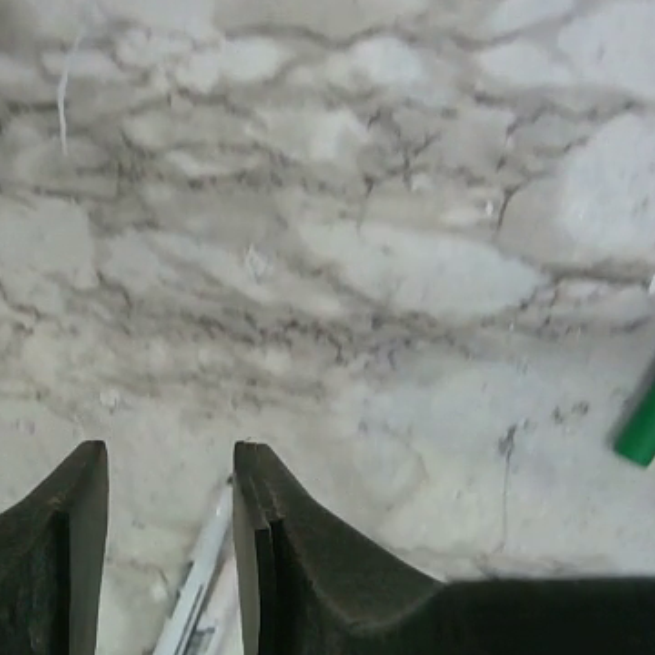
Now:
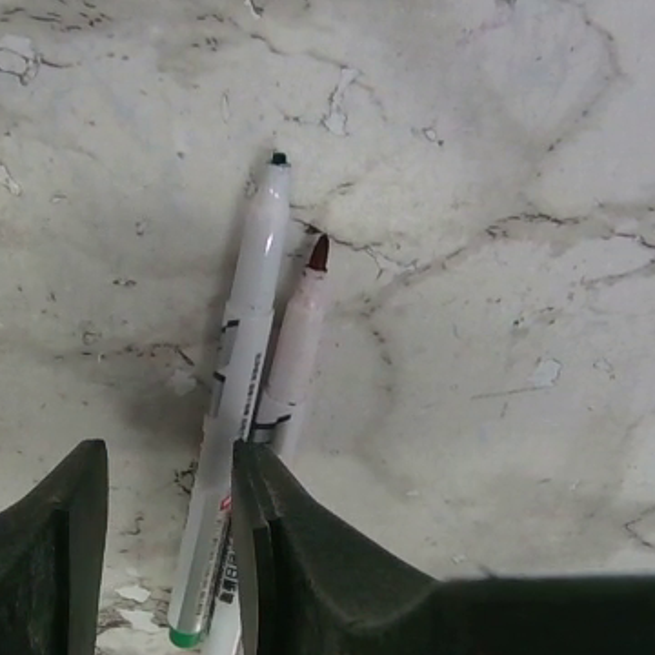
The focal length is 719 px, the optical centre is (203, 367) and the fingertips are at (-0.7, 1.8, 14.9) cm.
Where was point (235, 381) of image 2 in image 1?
[185, 601]
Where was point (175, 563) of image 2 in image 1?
out of view
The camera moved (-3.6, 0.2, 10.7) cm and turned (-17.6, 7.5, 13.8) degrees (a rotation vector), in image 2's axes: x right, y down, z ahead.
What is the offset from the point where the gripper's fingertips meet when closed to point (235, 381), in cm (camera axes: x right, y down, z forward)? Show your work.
Same point in image 1: (185, 601)
Lens distortion: small
Without the rotation = (185, 601) rotated by (17.6, -7.5, -13.8) degrees = (122, 384)
Parallax in x = 122 - 235 = -113 px
Pixels from centre = 122 - 203 = -81 px
Depth = (focal length × move right - pixels from centre × move ahead) / parallax = (719 × (-3.6) - (-81) × 10.7) / (-113) = (-2588.4 - (-866.7)) / (-113) = -1721.7 / (-113) = 15.2 cm
Right of the camera = (x - centre x) × depth / focal length = (235 - 203) × 15.2 / 719 = 0.7 cm
Down from the camera = (y - centre y) × depth / focal length = (381 - 367) × 15.2 / 719 = 0.3 cm
From the fingertips = (right, down, depth) - fingertips = (0.7, 0.3, 15.2) - (-0.7, 1.8, 14.9) = (1.4, -1.5, 0.3) cm
Would closing now pinch that exact spot? maybe
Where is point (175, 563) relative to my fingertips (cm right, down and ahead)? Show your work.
Same point in image 1: out of view, so can't triangulate
Depth ≈ 18.8 cm
Right of the camera = (x - centre x) × depth / focal length = (175 - 203) × 18.8 / 719 = -0.7 cm
Down from the camera = (y - centre y) × depth / focal length = (563 - 367) × 18.8 / 719 = 5.1 cm
From the fingertips = (right, down, depth) - fingertips = (-0.7, 5.1, 18.8) - (-0.7, 1.8, 14.9) = (0.0, 3.3, 3.9) cm
Would closing now pinch that exact spot? no
